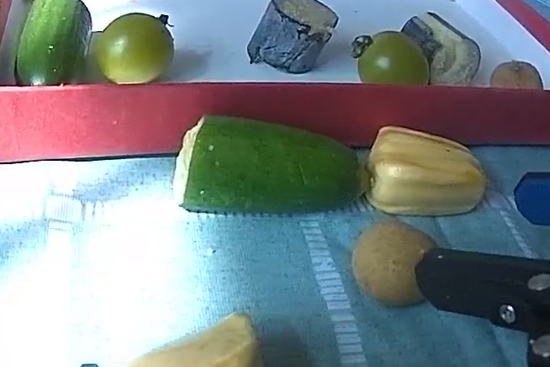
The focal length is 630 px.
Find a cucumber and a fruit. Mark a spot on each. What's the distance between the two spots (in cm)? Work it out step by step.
Cucumber: pixel (235, 165), depth ≈ 21.0 cm
Fruit: pixel (132, 51), depth ≈ 26.5 cm
Difference across the image ≈ 6.8 cm
Depth difference = 26.5 - 21.0 = 5.5 cm
Total distance = √(difference across the image² + depth difference²) = √(6.8² + 5.5²) = 8.7 cm
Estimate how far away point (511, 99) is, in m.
0.26
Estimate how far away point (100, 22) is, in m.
0.34
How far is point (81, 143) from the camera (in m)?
0.24
